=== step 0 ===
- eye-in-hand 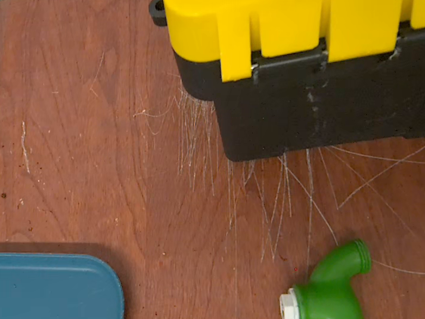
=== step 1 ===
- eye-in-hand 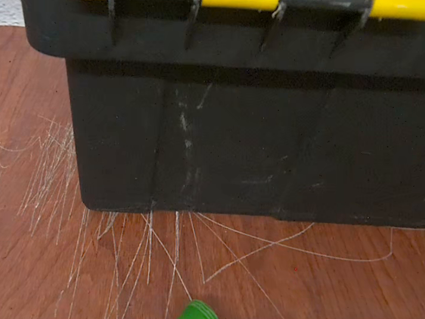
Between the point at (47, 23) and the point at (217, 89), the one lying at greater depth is the point at (217, 89).
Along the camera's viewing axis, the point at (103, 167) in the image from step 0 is 31.9 cm out.
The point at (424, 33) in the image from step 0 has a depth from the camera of 17.5 cm.
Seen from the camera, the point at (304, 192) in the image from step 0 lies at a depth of 28.7 cm.
